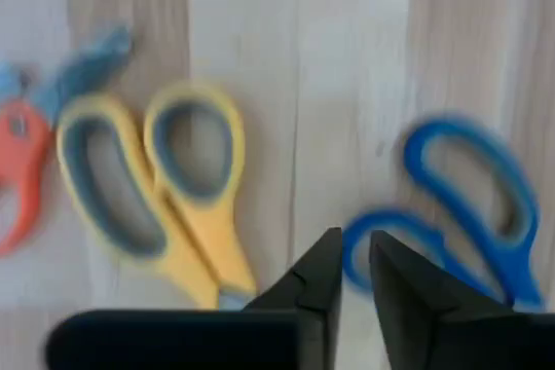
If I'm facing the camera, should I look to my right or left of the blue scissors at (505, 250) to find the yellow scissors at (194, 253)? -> right
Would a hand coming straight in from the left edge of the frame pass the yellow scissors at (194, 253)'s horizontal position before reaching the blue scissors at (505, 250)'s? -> yes
